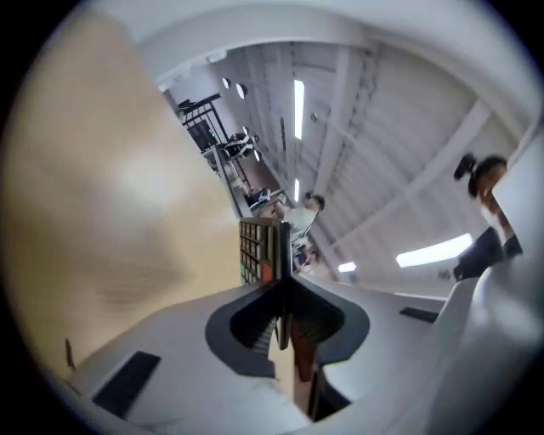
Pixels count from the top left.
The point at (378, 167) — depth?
1.90 m
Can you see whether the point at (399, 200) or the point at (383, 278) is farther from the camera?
the point at (383, 278)
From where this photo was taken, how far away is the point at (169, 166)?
0.25 m
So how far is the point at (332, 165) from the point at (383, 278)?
3.30 m
